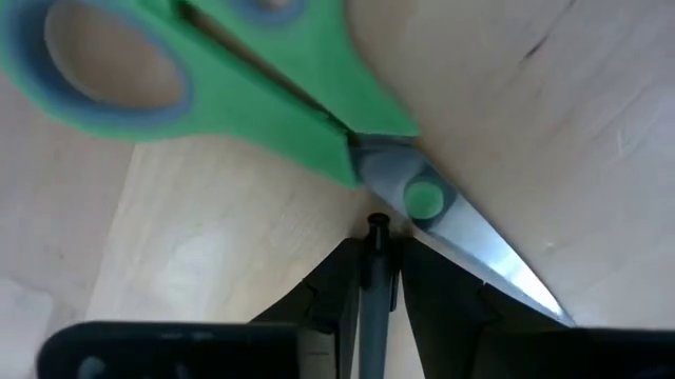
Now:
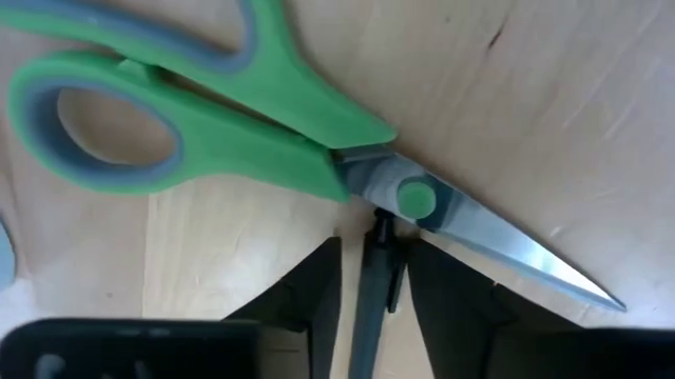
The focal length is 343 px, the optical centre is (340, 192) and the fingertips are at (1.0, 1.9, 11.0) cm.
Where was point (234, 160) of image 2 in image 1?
[247, 124]
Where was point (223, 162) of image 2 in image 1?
[233, 123]
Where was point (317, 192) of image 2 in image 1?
[328, 174]
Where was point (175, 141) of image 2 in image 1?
[183, 88]
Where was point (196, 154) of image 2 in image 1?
[205, 108]
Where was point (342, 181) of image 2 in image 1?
[354, 168]
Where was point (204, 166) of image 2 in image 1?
[210, 123]
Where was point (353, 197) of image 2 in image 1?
[361, 186]
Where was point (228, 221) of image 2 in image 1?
[221, 188]
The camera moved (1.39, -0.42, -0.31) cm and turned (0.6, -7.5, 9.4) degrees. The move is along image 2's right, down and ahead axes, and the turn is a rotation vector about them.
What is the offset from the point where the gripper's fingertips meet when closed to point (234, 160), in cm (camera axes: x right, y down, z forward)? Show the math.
Same point in image 1: (247, 124)
Lens distortion: small
Corrected for the turn = (247, 124) rotated by (-0.6, 7.5, -9.4) degrees = (285, 142)
Parallax in x = 285 − 234 = 51 px
Pixels from centre = 285 − 340 = -55 px
Depth = (focal length × move right − pixels from centre × move ahead) / parallax = (343 × 1.39 − (-55) × (-0.31)) / 51 = (476.77 − 17.05) / 51 = 459.72 / 51 = 9.0 cm
Right of the camera = (x − centre x) × depth / focal length = (234 − 340) × 9.0 / 343 = -2.8 cm
Down from the camera = (y − centre y) × depth / focal length = (160 − 192) × 9.0 / 343 = -0.8 cm
From the fingertips = (right, down, depth) − fingertips = (-2.8, -0.8, 9.0) − (1.0, 1.9, 11.0) = (-3.8, -2.7, -2.0) cm
Between the fingers? no
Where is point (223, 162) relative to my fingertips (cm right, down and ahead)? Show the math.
Same point in image 1: (233, 123)
Lens distortion: small
Corrected for the turn = (233, 123) rotated by (-0.6, 7.5, -9.4) degrees = (271, 143)
Parallax in x = 271 − 223 = 48 px
Pixels from centre = 271 − 340 = -69 px
Depth = (focal length × move right − pixels from centre × move ahead) / parallax = (343 × 1.39 − (-69) × (-0.31)) / 48 = (476.77 − 21.39) / 48 = 455.38 / 48 = 9.5 cm
Right of the camera = (x − centre x) × depth / focal length = (223 − 340) × 9.5 / 343 = -3.2 cm
Down from the camera = (y − centre y) × depth / focal length = (162 − 192) × 9.5 / 343 = -0.8 cm
From the fingertips = (right, down, depth) − fingertips = (-3.2, -0.8, 9.5) − (1.0, 1.9, 11.0) = (-4.2, -2.7, -1.5) cm
Between the fingers? no
